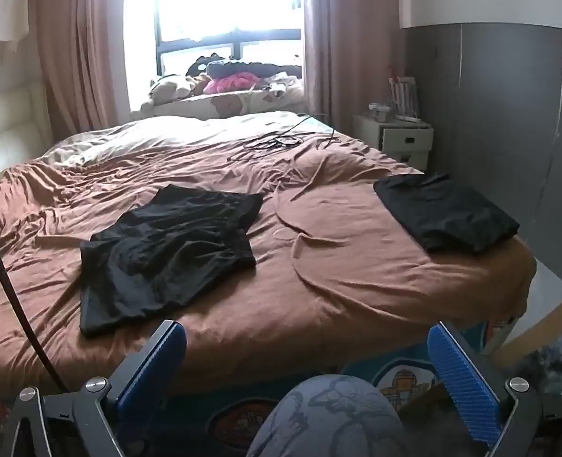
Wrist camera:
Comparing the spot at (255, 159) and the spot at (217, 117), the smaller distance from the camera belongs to the spot at (255, 159).
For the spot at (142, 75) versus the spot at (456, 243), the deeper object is the spot at (142, 75).
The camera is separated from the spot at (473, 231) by 479 mm.
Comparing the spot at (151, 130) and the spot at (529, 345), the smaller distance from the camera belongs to the spot at (529, 345).
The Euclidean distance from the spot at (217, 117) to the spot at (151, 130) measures 563 mm.
